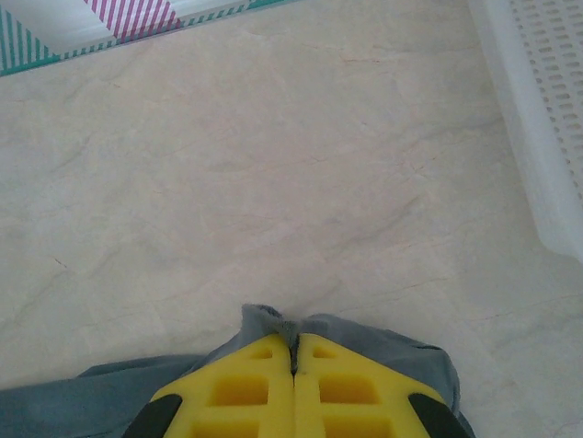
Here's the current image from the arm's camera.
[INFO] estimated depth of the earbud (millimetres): Earbud not visible.
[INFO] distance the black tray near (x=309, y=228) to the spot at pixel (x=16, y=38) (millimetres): Can't see any black tray.
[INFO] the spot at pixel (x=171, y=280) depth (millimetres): 325
